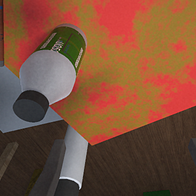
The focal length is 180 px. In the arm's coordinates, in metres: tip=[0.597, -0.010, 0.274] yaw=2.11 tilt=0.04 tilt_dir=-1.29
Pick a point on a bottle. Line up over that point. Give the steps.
Bottle: pixel (50, 72)
Spot straight below the gripper: (121, 35)
Offset right in the picture: about -0.076 m
Offset up in the picture: about 0.012 m, after correcting for the viewing angle (in raw pixels, the point is below the landing spot)
Picture right, in the arm's axes = (cos(yaw), sin(yaw)) = (cos(2.11), sin(2.11)) = (-0.513, 0.858)
Picture up, in the arm's axes = (-sin(yaw), cos(yaw)) = (-0.858, -0.513)
Move = offset right * picture right + offset up * picture up = -0.076 * (-0.513, 0.858) + 0.012 * (-0.858, -0.513) = (0.029, -0.071) m
Target = tip + move = (0.597, -0.010) + (0.029, -0.071) = (0.626, -0.081) m
Length of the move = sqrt(0.029^2 + (-0.071)^2) = 0.077 m
Lined up before the move (within 0.02 m)? 0.077 >= 0.02, so no
